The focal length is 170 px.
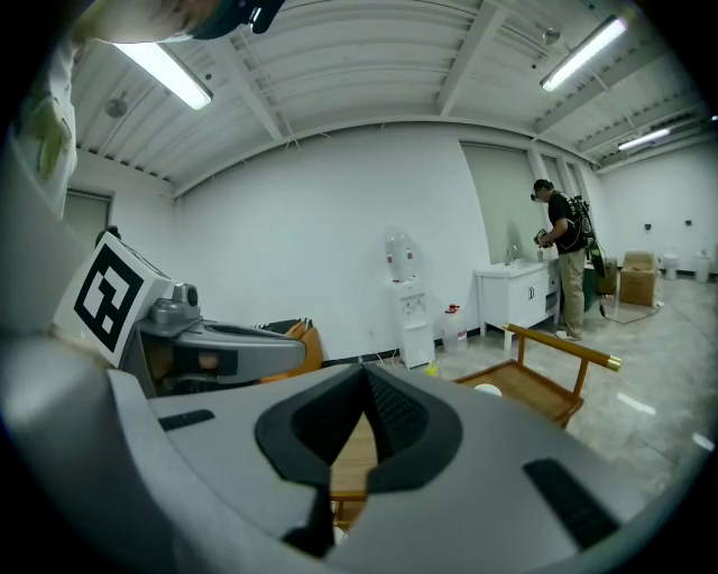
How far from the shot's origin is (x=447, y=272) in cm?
173.2

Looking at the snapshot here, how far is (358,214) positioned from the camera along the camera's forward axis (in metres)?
1.69

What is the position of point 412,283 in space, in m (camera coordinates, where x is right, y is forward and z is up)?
(0.447, 1.520, -0.006)

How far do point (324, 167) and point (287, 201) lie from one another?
0.56 m

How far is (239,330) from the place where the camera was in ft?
0.50

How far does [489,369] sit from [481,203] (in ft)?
6.82

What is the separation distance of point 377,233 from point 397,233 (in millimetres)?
250

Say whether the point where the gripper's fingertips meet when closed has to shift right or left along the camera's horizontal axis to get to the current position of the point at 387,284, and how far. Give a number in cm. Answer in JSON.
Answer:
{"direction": "right", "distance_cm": 25.5}

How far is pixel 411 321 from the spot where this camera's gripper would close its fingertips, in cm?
150.7

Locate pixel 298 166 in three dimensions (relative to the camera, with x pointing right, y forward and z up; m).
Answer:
(-0.747, 1.642, 1.336)

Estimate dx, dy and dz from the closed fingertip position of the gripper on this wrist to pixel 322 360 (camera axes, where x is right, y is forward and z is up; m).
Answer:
(-0.452, 1.633, -0.814)

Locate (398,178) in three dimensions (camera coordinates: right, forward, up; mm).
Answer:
(380, 1651, 1133)

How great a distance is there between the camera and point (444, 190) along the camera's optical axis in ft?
5.44

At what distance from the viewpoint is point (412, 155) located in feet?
5.33

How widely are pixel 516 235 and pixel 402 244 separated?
5.686 feet

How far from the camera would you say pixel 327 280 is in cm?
174.9

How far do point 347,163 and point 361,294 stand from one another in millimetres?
1467

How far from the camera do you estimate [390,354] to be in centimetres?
180.8

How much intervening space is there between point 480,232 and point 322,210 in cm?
181.6

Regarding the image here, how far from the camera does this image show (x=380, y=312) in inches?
69.89

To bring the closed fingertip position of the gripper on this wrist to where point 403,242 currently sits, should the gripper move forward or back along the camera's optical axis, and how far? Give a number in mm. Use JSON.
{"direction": "forward", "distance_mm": 1404}

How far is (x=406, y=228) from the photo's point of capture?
169.5cm
